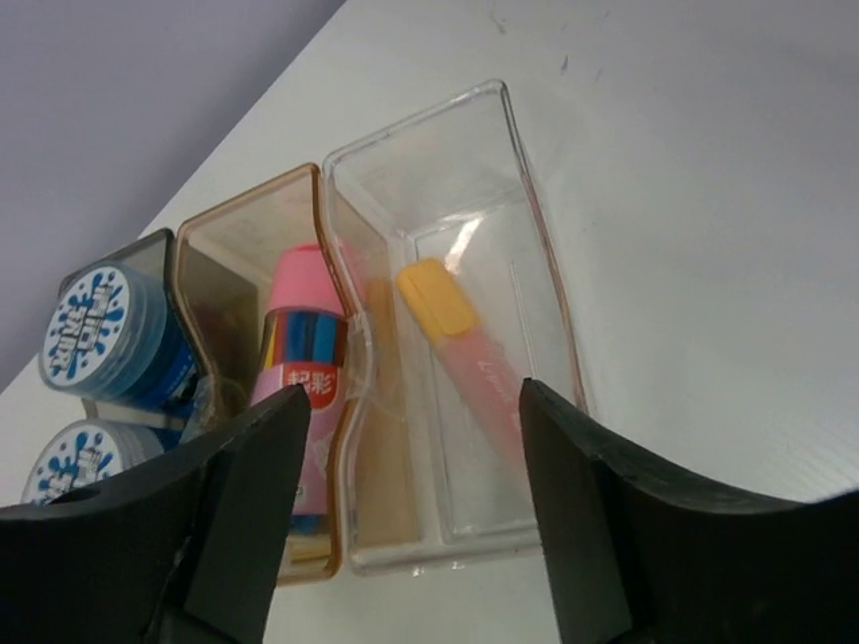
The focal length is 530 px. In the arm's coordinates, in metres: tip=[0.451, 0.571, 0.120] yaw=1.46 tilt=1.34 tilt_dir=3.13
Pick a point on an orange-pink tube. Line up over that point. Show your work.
Orange-pink tube: pixel (463, 349)
Going straight down, the gripper lands at: (495, 447)
Offset right in the image ≈ -0.005 m
Offset up in the image ≈ 0.037 m
Image right, in the arm's axes = (cos(yaw), sin(yaw)) = (cos(1.46), sin(1.46)) = (0.111, 0.994)
Image up, in the arm's axes = (-sin(yaw), cos(yaw)) = (-0.994, 0.111)
Move = offset right × image right + offset up × image up = -0.005 × (0.111, 0.994) + 0.037 × (-0.994, 0.111) = (-0.037, -0.001) m
New position = tip + move = (0.451, 0.571) + (-0.037, -0.001) = (0.414, 0.570) m
Distance to move = √((-0.037)² + (-0.001)²) = 0.037 m
Lined up already (within 0.02 m)? 0.037 ≥ 0.02, so no
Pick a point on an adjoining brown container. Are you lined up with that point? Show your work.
Adjoining brown container: pixel (222, 242)
Going straight down, the gripper lands at: (495, 447)
Offset right in the image ≈ -0.112 m
Offset up in the image ≈ 0.097 m
Image right, in the arm's axes = (cos(yaw), sin(yaw)) = (cos(1.46), sin(1.46)) = (0.111, 0.994)
Image up, in the arm's axes = (-sin(yaw), cos(yaw)) = (-0.994, 0.111)
Move = offset right × image right + offset up × image up = -0.112 × (0.111, 0.994) + 0.097 × (-0.994, 0.111) = (-0.109, -0.101) m
New position = tip + move = (0.451, 0.571) + (-0.109, -0.101) = (0.342, 0.470) m
Distance to move = √((-0.109)² + (-0.101)²) = 0.149 m
Lined up (within 0.02 m)? 0.149 ≥ 0.02, so no
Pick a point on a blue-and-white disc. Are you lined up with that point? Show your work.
Blue-and-white disc: pixel (101, 315)
Going straight down, the gripper lands at: (495, 447)
Offset right in the image ≈ -0.155 m
Offset up in the image ≈ 0.058 m
Image right, in the arm's axes = (cos(yaw), sin(yaw)) = (cos(1.46), sin(1.46)) = (0.111, 0.994)
Image up, in the arm's axes = (-sin(yaw), cos(yaw)) = (-0.994, 0.111)
Move = offset right × image right + offset up × image up = -0.155 × (0.111, 0.994) + 0.058 × (-0.994, 0.111) = (-0.075, -0.148) m
New position = tip + move = (0.451, 0.571) + (-0.075, -0.148) = (0.376, 0.423) m
Distance to move = √((-0.075)² + (-0.148)²) = 0.166 m
Lined up (within 0.02 m)? 0.166 ≥ 0.02, so no
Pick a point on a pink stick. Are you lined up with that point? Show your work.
Pink stick: pixel (302, 336)
Going straight down, the gripper lands at: (495, 447)
Offset right in the image ≈ -0.067 m
Offset up in the image ≈ 0.045 m
Image right, in the arm's axes = (cos(yaw), sin(yaw)) = (cos(1.46), sin(1.46)) = (0.111, 0.994)
Image up, in the arm's axes = (-sin(yaw), cos(yaw)) = (-0.994, 0.111)
Move = offset right × image right + offset up × image up = -0.067 × (0.111, 0.994) + 0.045 × (-0.994, 0.111) = (-0.052, -0.062) m
New position = tip + move = (0.451, 0.571) + (-0.052, -0.062) = (0.399, 0.509) m
Distance to move = √((-0.052)² + (-0.062)²) = 0.081 m
Lined up (within 0.02 m)? 0.081 ≥ 0.02, so no
